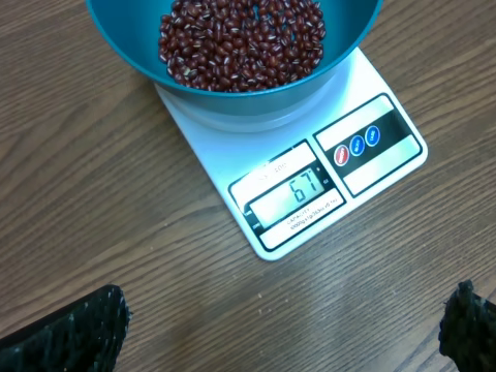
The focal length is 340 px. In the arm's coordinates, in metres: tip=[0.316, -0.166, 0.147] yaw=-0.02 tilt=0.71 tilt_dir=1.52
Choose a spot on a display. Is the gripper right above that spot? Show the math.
Display: at (301, 189)
Where the gripper would land: (283, 286)
Gap right in the image: about 0.011 m
Gap up in the image: about 0.068 m
Image right, in the arm's axes = (cos(yaw), sin(yaw)) = (cos(-0.02), sin(-0.02)) = (1.000, -0.020)
Image up, in the arm's axes = (-sin(yaw), cos(yaw)) = (0.020, 1.000)
Move = gap right * image right + gap up * image up = 0.011 * (1.000, -0.020) + 0.068 * (0.020, 1.000) = (0.012, 0.068) m
New position = tip + move = (0.316, -0.166) + (0.012, 0.068) = (0.328, -0.098) m
Distance to move = sqrt(0.012^2 + 0.068^2) = 0.069 m
Lined up (within 0.02 m)? 0.069 >= 0.02, so no
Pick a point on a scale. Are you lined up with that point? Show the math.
Scale: at (298, 161)
Where the gripper would land: (283, 286)
Gap right in the image: about 0.008 m
Gap up in the image: about 0.088 m
Image right, in the arm's axes = (cos(yaw), sin(yaw)) = (cos(-0.02), sin(-0.02)) = (1.000, -0.020)
Image up, in the arm's axes = (-sin(yaw), cos(yaw)) = (0.020, 1.000)
Move = gap right * image right + gap up * image up = 0.008 * (1.000, -0.020) + 0.088 * (0.020, 1.000) = (0.010, 0.088) m
New position = tip + move = (0.316, -0.166) + (0.010, 0.088) = (0.326, -0.078) m
Distance to move = sqrt(0.010^2 + 0.088^2) = 0.089 m
Lined up (within 0.02 m)? 0.089 >= 0.02, so no
